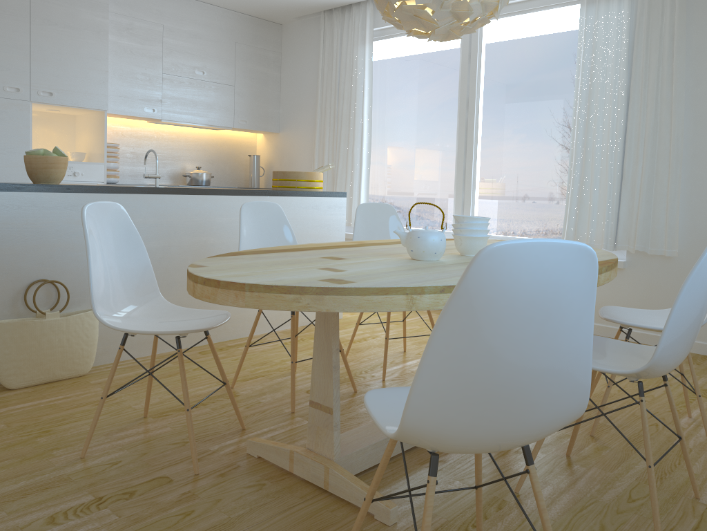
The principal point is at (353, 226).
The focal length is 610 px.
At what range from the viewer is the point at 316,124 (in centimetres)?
611

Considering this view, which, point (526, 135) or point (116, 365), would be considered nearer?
point (116, 365)

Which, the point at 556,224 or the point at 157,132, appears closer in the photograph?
the point at 556,224

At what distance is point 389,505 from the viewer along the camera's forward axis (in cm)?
180

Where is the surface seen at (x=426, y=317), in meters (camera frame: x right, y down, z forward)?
(0.57, 0.70, 4.76)

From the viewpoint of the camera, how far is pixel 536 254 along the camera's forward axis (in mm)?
1107

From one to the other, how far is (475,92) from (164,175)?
3123 millimetres

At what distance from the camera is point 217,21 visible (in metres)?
5.96

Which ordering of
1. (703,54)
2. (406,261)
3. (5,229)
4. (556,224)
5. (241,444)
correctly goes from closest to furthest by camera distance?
(406,261) < (241,444) < (5,229) < (703,54) < (556,224)

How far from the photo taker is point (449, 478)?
6.88 ft

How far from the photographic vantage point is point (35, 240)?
2964 mm

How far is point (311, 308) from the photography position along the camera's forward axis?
5.17 ft

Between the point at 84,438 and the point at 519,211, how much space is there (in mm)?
3545

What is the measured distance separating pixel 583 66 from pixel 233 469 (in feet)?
11.7

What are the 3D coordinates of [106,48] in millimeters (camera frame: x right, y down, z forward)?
(-2008, -1453, 4971)

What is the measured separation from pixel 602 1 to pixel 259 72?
346 cm

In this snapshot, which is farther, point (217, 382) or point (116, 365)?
point (217, 382)

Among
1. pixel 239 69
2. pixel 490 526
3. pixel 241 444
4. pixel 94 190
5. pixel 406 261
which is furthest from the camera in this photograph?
pixel 239 69

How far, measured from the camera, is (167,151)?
608cm

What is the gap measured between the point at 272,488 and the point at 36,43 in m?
4.01

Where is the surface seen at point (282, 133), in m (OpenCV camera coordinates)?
(-0.76, -1.00, 6.58)

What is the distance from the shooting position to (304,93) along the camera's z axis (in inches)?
250

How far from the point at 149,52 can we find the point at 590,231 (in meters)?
4.00
